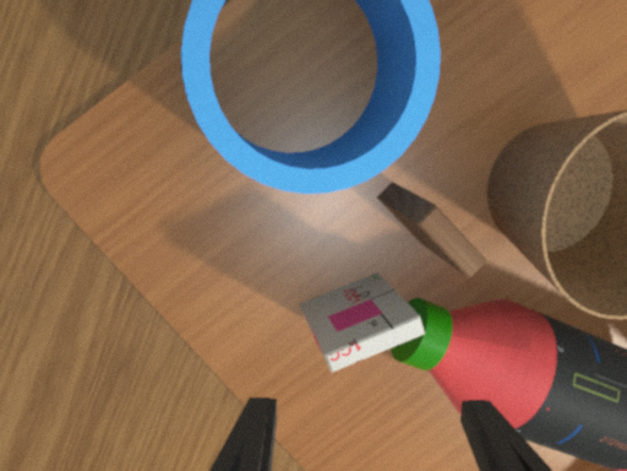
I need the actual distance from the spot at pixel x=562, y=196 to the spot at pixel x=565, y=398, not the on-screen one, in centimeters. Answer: 9.5 centimetres
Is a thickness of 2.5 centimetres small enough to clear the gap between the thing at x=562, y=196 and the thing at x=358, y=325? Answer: yes
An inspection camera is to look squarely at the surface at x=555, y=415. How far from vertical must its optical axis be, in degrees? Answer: 11 deg
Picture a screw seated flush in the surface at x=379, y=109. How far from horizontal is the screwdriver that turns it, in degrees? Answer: 0 deg
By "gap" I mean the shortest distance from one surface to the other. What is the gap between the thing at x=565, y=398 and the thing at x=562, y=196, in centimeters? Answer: 1.8 centimetres
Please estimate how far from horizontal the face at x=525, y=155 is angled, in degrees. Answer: 80 deg
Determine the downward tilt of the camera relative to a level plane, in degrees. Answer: 71 deg
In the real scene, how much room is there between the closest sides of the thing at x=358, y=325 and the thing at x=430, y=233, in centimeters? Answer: 2.5 centimetres
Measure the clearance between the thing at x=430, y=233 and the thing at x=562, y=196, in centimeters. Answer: 1.9 centimetres
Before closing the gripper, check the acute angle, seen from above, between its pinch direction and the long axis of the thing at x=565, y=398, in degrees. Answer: 25 deg
